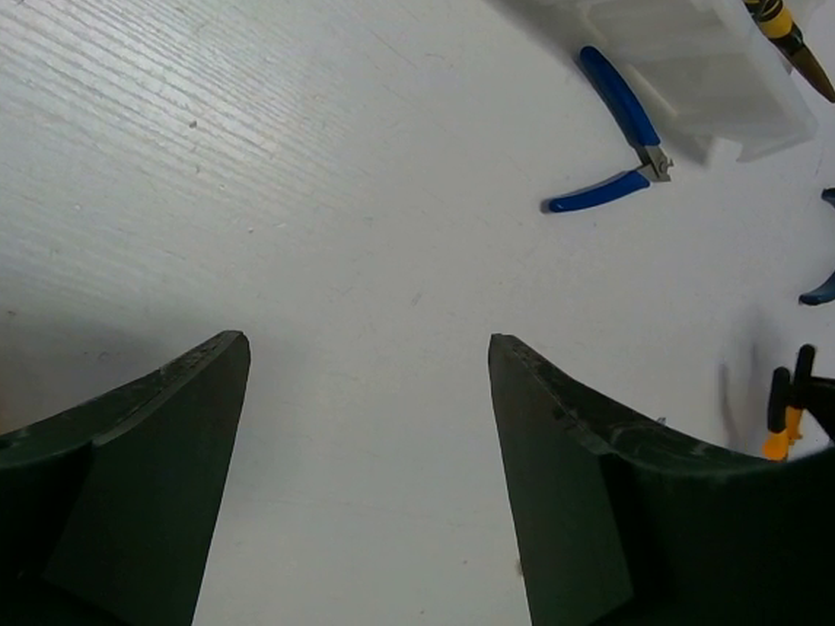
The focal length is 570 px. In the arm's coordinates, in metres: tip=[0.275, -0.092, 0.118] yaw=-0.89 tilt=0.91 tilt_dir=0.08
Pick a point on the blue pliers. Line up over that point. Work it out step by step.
Blue pliers: at (599, 72)
Where the gripper would land: (225, 287)
Error right in the picture: about 0.212 m
Error up in the picture: about 0.103 m
Picture right, in the arm's axes = (cos(yaw), sin(yaw)) = (cos(-0.89), sin(-0.89)) = (0.629, -0.777)
Picture up, in the arm's axes = (-sin(yaw), cos(yaw)) = (0.777, 0.629)
Move = error right * picture right + error up * picture up = 0.212 * (0.629, -0.777) + 0.103 * (0.777, 0.629) = (0.213, -0.100) m
New position = tip + move = (0.275, -0.092) + (0.213, -0.100) = (0.488, -0.192) m
Distance to move = sqrt(0.213^2 + (-0.100)^2) = 0.235 m
Lined up to begin with (within 0.02 m)? 0.235 >= 0.02, so no
